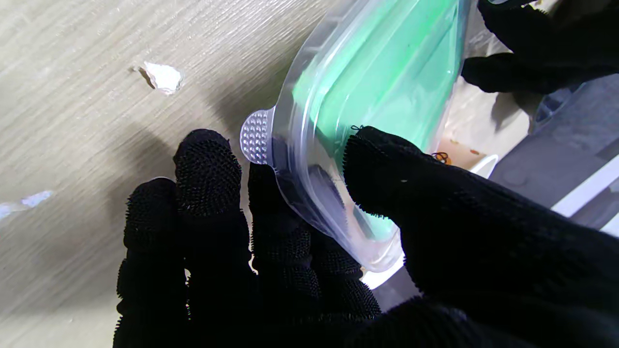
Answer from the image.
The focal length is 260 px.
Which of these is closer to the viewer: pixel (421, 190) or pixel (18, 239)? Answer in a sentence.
Checking pixel (421, 190) against pixel (18, 239), the one with less depth is pixel (421, 190).
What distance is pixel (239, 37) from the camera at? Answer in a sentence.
The camera sees pixel (239, 37) at a depth of 3.8 inches.
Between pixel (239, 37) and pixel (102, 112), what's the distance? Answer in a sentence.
distance from pixel (239, 37) to pixel (102, 112) is roughly 2.1 inches
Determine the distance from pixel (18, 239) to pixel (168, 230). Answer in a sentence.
The real-world distance between pixel (18, 239) and pixel (168, 230) is approximately 2.5 inches.
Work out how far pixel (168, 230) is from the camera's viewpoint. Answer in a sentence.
Pixel (168, 230) has a depth from the camera of 3.4 inches.
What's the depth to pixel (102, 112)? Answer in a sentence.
From the viewpoint of this photo, pixel (102, 112) is 3.4 inches away.
